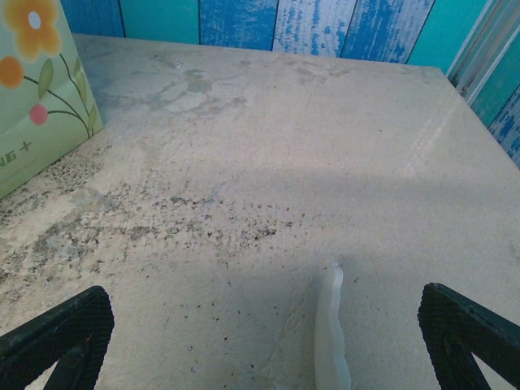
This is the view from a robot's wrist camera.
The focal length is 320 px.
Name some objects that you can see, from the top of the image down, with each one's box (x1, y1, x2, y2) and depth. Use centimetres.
green floral box: [0, 0, 102, 198]; 20.5 cm
white plastic strip: [314, 262, 352, 390]; 16.1 cm

